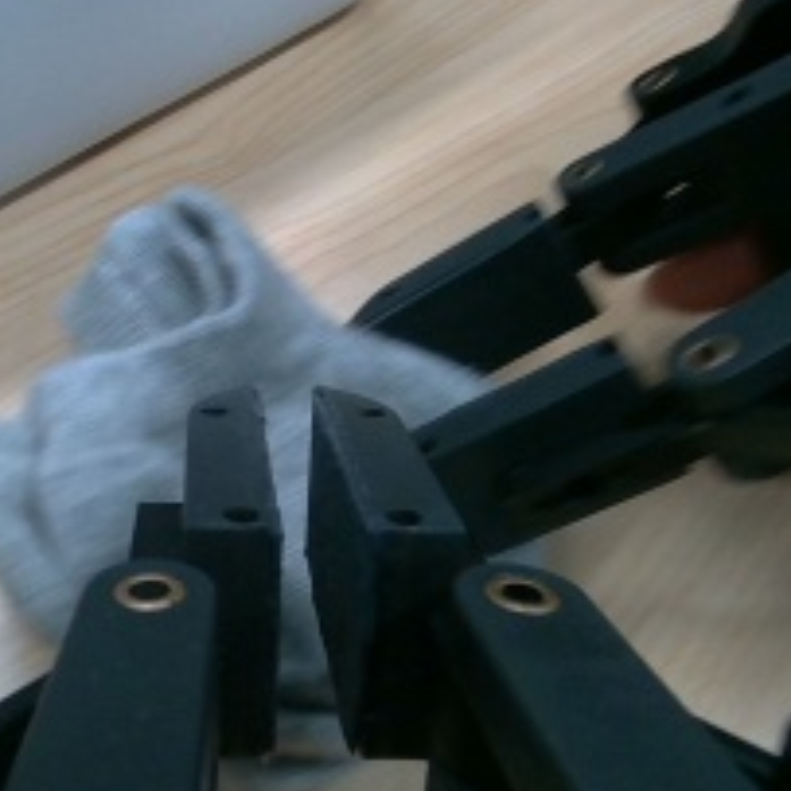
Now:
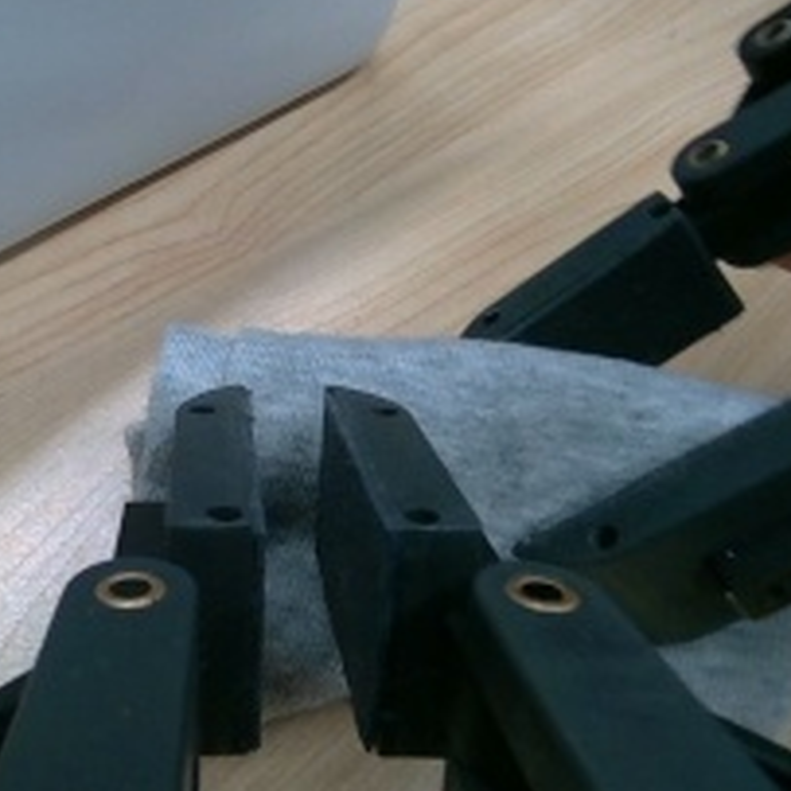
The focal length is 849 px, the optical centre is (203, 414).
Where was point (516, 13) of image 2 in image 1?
out of view
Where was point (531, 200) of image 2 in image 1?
[516, 111]
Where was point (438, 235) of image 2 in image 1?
[426, 146]
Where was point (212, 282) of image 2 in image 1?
[219, 195]
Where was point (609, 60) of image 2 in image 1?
out of view
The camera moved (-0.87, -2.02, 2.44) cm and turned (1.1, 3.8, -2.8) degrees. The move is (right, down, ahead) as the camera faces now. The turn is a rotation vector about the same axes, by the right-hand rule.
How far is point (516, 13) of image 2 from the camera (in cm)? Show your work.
Match in image 1: out of view, so can't triangulate
Depth ≈ 28.4 cm
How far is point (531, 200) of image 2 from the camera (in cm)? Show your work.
Match in image 1: (516, 111)
Lens distortion: small
Corrected for the turn = (516, 111) rotated by (-1.1, -3.8, 2.8) degrees = (465, 150)
Disparity in x = 465 − 531 = -66 px
Pixels from centre = 465 − 203 = 262 px
Depth = (focal length × move right − pixels from centre × move ahead) ÷ disparity = (849 × (-0.87) − 262 × 2.44) ÷ (-66) = (-738.63 − 639.28) ÷ (-66) = -1377.91 ÷ (-66) = 20.9 cm
